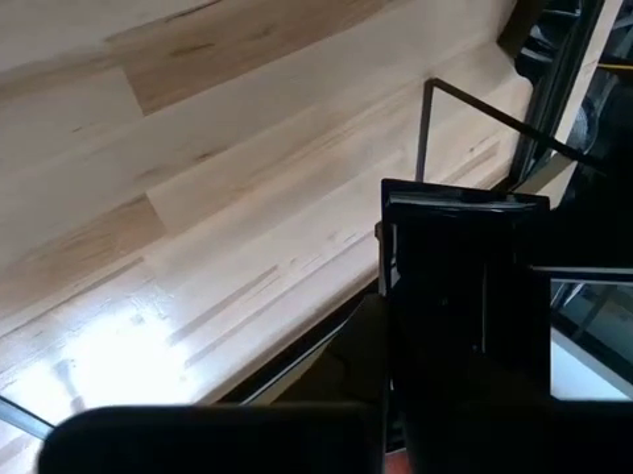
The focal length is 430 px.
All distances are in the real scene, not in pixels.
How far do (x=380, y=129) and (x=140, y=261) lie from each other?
0.733 feet

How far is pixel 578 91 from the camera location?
2.045 ft

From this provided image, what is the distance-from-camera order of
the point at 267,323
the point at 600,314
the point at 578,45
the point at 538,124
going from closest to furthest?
the point at 267,323 < the point at 578,45 < the point at 538,124 < the point at 600,314

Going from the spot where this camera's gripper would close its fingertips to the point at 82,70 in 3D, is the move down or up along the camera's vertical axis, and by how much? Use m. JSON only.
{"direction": "up", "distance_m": 0.098}

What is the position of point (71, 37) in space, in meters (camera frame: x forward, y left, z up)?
(0.201, 0.110, 0.090)

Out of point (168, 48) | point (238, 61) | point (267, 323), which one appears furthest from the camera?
point (267, 323)

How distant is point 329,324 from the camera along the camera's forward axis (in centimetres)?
51.5

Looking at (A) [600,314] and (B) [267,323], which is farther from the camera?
(A) [600,314]

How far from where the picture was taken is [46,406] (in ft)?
1.05

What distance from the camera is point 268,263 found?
38.7 centimetres

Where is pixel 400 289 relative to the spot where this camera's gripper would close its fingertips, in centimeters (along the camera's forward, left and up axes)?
(0.5, -0.3, 0.5)

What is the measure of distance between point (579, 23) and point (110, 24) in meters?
0.51

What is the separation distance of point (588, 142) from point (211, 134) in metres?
2.05

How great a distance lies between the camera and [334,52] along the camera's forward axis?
29.6cm

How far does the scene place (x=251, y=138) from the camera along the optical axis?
29.6 cm

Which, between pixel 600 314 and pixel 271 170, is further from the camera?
pixel 600 314

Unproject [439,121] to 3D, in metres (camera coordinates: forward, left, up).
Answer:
(0.432, -0.128, 0.119)

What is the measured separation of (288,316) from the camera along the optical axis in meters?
0.46

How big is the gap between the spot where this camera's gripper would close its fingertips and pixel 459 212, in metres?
0.03

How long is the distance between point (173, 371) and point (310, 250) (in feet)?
0.54

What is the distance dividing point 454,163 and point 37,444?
0.48 meters

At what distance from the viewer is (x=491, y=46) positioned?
16.29 inches

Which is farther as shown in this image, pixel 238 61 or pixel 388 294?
pixel 238 61

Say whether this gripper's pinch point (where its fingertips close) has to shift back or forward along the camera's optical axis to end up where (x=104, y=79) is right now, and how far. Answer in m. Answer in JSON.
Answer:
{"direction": "forward", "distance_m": 0.111}

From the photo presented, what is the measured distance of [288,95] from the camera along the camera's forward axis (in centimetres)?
29.4

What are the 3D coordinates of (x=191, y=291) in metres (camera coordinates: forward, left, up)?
(0.347, 0.097, -0.043)
